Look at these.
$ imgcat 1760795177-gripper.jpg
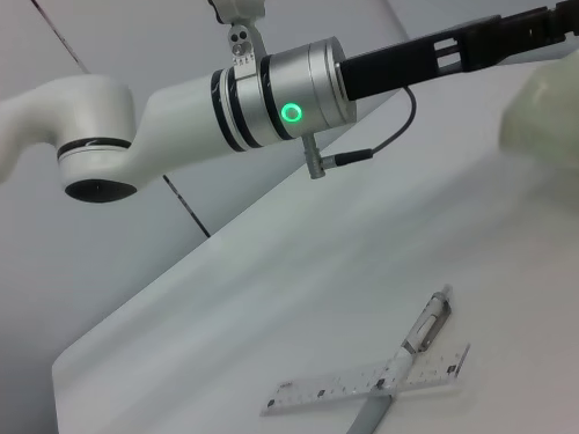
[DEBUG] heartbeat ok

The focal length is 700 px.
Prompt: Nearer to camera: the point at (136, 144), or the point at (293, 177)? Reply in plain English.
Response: The nearer one is the point at (136, 144).

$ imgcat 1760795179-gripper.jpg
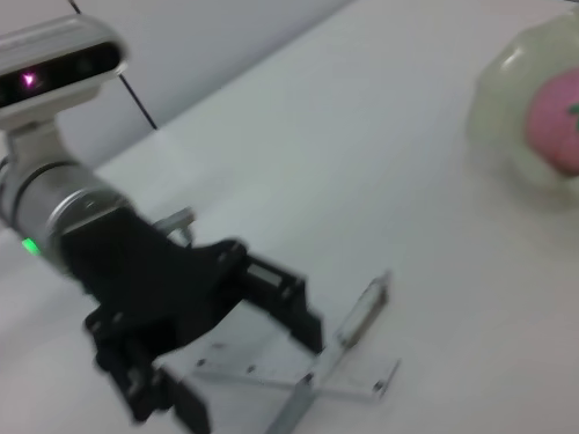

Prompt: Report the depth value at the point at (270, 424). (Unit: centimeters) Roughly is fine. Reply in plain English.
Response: 40 centimetres or so.

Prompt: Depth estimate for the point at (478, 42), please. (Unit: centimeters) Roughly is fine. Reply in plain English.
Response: Close to 65 centimetres.

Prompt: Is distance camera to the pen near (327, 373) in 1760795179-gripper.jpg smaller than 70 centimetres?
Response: yes

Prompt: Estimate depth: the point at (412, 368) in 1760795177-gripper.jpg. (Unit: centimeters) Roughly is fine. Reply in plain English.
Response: I'd say 41 centimetres.

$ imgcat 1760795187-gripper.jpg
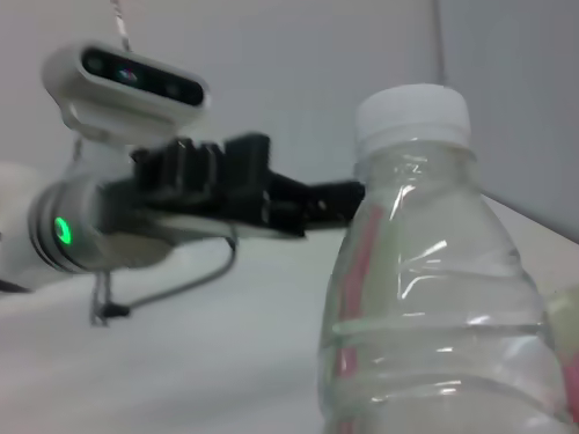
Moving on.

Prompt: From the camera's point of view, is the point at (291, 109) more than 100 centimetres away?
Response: no

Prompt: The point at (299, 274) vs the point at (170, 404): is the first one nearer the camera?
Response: no

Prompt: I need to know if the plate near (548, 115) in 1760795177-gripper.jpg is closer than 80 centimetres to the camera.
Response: yes

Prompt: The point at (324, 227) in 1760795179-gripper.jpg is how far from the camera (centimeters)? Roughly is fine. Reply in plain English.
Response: The camera is 53 centimetres from the point at (324, 227) in 1760795179-gripper.jpg.

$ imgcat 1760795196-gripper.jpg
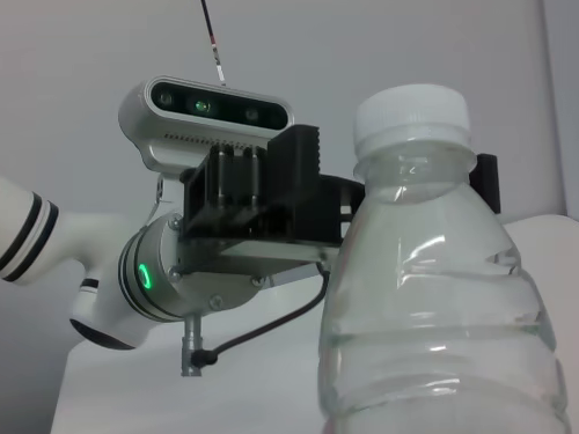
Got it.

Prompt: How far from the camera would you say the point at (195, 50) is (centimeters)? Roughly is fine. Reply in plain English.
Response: It's roughly 73 centimetres from the lens.

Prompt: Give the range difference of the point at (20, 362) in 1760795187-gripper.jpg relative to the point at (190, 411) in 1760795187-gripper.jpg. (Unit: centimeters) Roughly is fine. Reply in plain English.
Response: By about 10 centimetres.

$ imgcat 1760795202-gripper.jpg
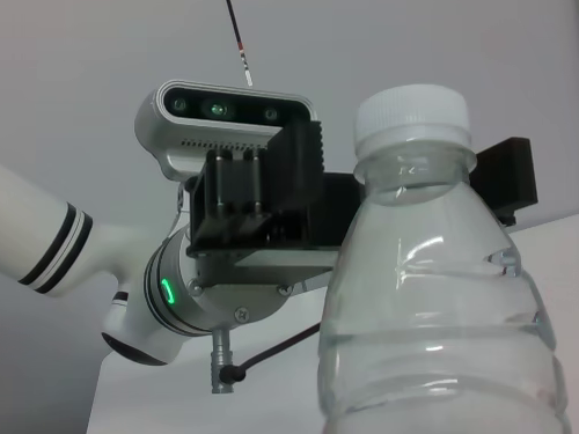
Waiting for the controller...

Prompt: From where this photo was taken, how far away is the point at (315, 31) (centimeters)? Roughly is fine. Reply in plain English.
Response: The camera is 73 centimetres from the point at (315, 31).

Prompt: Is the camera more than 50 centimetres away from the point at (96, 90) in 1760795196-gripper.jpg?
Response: yes

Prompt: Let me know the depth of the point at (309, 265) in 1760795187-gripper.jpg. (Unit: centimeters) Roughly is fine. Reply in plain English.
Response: Looks like 73 centimetres.

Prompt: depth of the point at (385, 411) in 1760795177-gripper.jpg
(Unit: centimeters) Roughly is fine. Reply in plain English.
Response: Its depth is about 40 centimetres.

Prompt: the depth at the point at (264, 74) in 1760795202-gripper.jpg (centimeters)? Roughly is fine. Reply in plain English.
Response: Maybe 74 centimetres.

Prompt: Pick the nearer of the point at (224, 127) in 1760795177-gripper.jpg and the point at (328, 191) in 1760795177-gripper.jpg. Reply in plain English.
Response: The point at (224, 127) in 1760795177-gripper.jpg, I think.

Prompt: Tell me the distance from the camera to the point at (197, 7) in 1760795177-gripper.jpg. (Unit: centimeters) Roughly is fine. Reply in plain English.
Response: The depth is 83 centimetres.

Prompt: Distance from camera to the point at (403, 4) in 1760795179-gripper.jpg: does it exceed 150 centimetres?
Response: no

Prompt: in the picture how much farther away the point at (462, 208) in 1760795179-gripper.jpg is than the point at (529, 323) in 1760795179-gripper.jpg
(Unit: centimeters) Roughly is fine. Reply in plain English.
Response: Something like 9 centimetres.

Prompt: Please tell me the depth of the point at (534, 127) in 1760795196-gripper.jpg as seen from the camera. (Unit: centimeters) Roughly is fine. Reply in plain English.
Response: It's 82 centimetres away.

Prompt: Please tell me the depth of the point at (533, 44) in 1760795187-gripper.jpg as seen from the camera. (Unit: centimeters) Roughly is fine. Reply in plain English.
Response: Around 68 centimetres.

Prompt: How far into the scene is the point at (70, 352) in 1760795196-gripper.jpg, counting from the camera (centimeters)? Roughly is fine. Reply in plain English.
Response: I'd estimate 76 centimetres.

